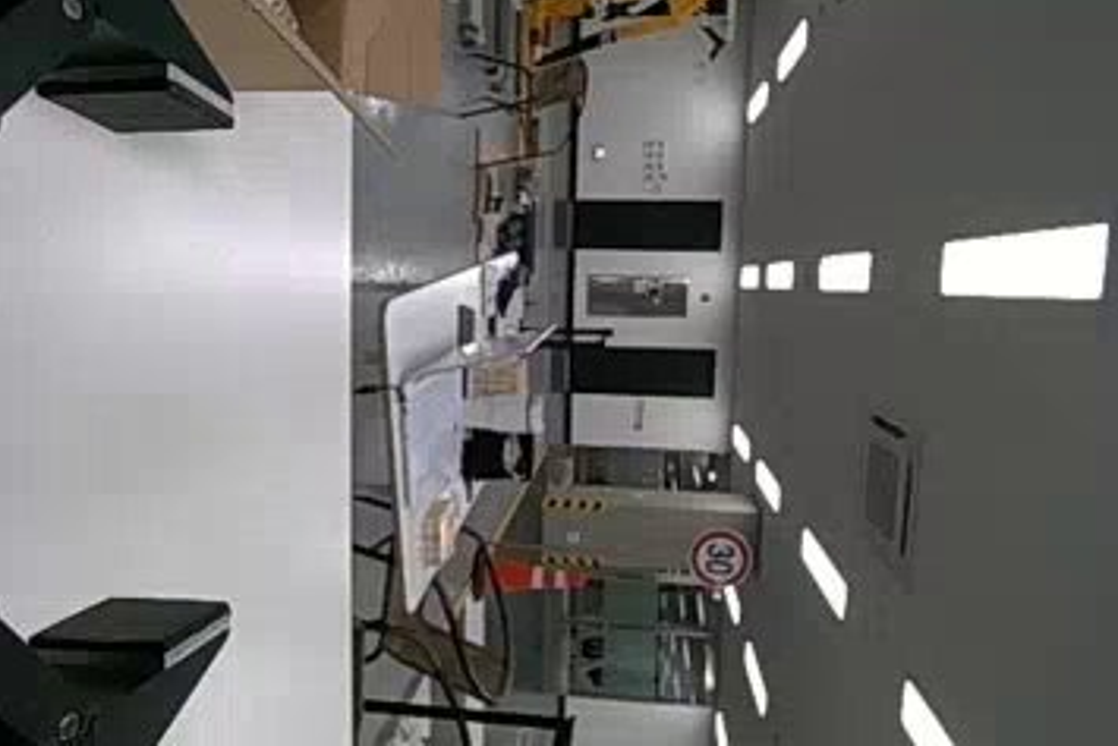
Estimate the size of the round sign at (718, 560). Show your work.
Physical size ≈ 43.9 cm
Opposite edges: (691, 560), (751, 560)
Apparent size = 751 - 691 = 60 px
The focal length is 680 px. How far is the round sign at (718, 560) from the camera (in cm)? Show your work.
Depth = focal length * physical size / apparent size = 680 * 43.9 / 60 = 497.5 cm
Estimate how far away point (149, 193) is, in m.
0.437
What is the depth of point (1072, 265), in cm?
249.8
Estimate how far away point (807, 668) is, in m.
6.025
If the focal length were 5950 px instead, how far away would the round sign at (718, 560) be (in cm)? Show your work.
Depth = focal length * physical size / apparent size = 5950 * 43.9 / 60 = 4353.4 cm
